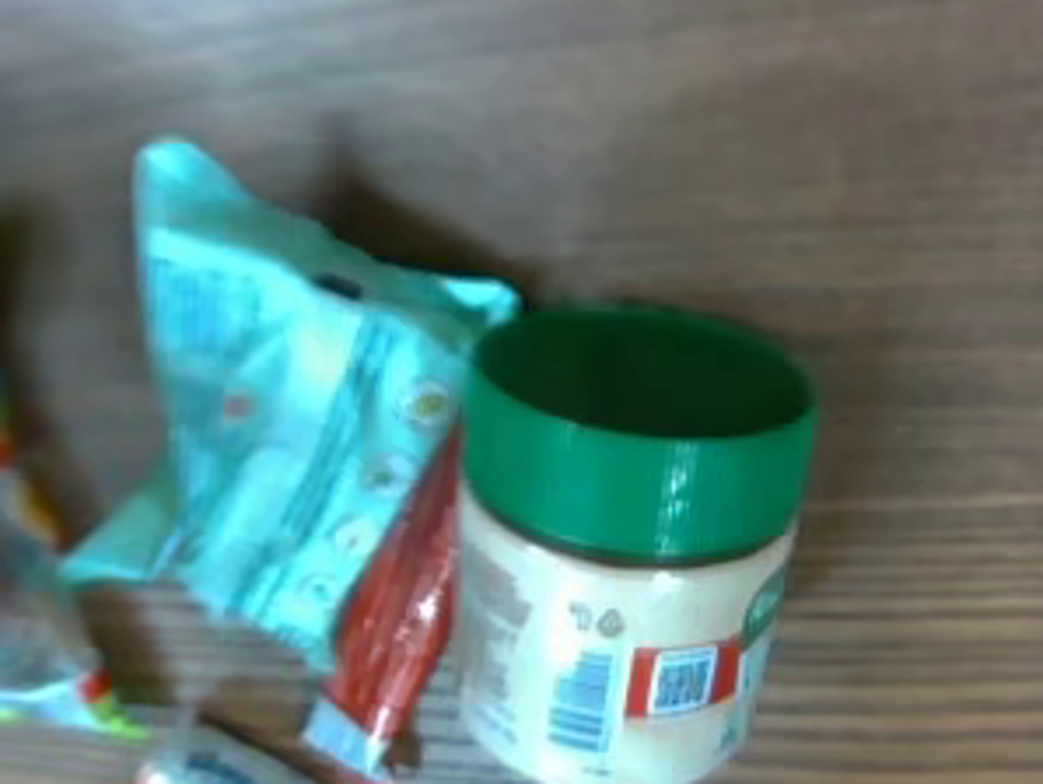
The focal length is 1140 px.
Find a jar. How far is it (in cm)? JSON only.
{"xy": [642, 411], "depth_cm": 19.5}
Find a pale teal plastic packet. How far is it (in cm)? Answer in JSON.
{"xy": [306, 337], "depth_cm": 22.7}
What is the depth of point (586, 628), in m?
0.204
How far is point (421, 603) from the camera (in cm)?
28.2
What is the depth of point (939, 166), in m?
0.212
